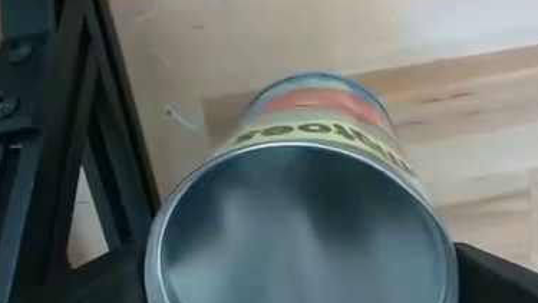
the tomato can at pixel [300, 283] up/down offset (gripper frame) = 0.8 centimetres down.
